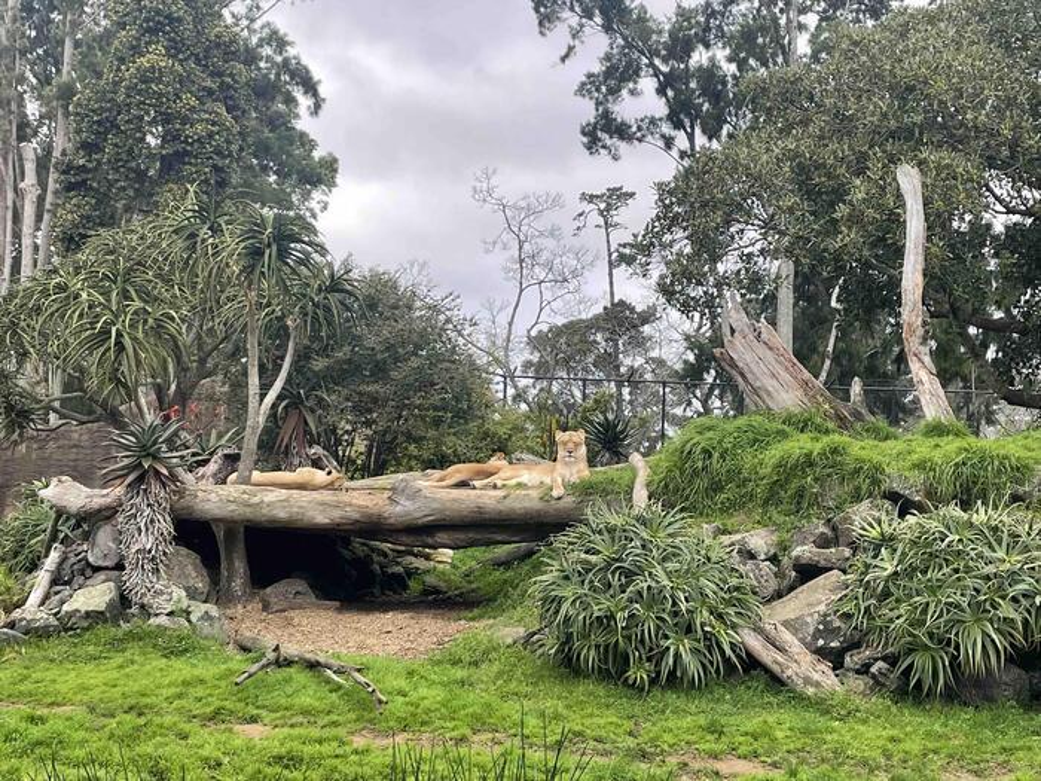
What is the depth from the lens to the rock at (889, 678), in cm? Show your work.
Edges: (872, 664), (901, 692)
True size parallel to the image plane: about 27.2 cm
Size in the image = sqrt((901 - 872)^2 + (692 - 664)^2) = 40 px
Focal length: about 900 px
Depth = focal length * true size / size in the image = 900 * 27.2 / 40 = 612.0 cm
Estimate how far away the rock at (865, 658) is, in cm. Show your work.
Edges: (844, 654), (884, 660)
True size parallel to the image plane: about 28.1 cm
Size in the image = sqrt((884 - 844)^2 + (660 - 654)^2) = 40 px
Depth = focal length * true size / size in the image = 900 * 28.1 / 40 = 632.2 cm
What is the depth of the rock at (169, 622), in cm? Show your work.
Edges: (148, 619), (190, 625)
True size parallel to the image plane: about 37.0 cm
Size in the image = sqrt((190 - 148)^2 + (625 - 619)^2) = 42 px
Depth = focal length * true size / size in the image = 900 * 37.0 / 42 = 792.9 cm
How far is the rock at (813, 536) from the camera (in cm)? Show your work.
Edges: (791, 538), (836, 538)
True size parallel to the image plane: about 39.3 cm
Size in the image = 836 - 791 = 45 px
Depth = focal length * true size / size in the image = 900 * 39.3 / 45 = 786.0 cm
